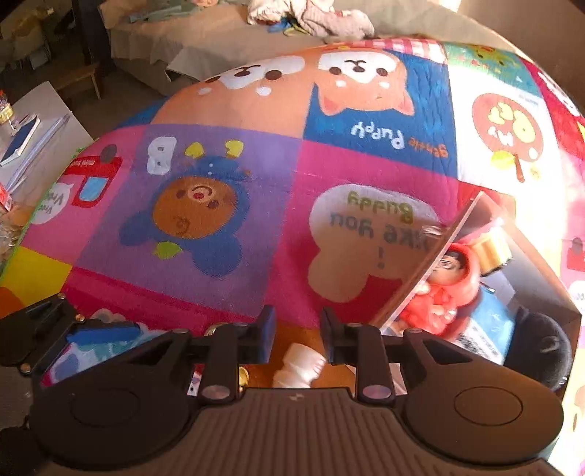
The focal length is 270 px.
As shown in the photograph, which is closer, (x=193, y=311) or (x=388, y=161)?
(x=193, y=311)

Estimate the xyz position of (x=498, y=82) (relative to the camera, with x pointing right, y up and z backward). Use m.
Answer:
(0.319, 0.259, -0.282)

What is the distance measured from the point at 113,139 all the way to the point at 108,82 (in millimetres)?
1669

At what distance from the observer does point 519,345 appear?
16.8cm

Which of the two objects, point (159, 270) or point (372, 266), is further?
point (372, 266)

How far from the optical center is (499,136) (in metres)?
0.276

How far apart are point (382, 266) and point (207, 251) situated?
0.157 metres

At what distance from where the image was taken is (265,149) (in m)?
0.278

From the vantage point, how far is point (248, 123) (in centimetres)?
28.2

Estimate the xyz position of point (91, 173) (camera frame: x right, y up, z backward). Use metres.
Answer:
(-0.259, 0.093, -0.265)

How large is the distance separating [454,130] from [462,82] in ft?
0.329

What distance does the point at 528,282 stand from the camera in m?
0.207

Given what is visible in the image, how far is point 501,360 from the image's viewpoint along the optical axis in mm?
161

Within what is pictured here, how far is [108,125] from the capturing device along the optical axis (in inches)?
42.18

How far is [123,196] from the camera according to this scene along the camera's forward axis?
252 millimetres

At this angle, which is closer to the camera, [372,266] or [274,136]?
[372,266]

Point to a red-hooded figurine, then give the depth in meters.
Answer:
(446, 289), 0.180 meters

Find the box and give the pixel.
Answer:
(421,271)

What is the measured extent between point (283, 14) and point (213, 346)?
3.698 feet
